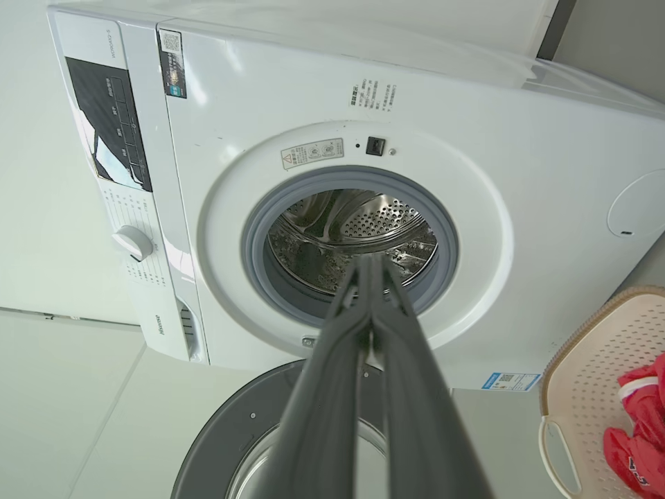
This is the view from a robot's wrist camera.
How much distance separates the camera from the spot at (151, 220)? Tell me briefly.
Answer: Around 51.4 cm.
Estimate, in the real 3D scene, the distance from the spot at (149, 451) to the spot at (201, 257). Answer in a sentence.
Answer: My estimate is 98.1 cm.
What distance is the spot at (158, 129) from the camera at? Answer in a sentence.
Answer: I'd say 42.5 cm.
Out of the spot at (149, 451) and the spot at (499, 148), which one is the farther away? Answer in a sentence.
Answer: The spot at (149, 451) is further.
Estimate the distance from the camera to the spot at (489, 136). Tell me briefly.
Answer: About 39.0 cm from the camera.
